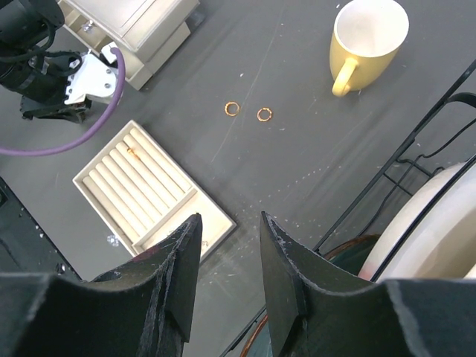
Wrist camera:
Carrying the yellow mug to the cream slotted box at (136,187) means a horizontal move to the left in the frame.
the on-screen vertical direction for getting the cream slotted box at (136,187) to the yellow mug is up
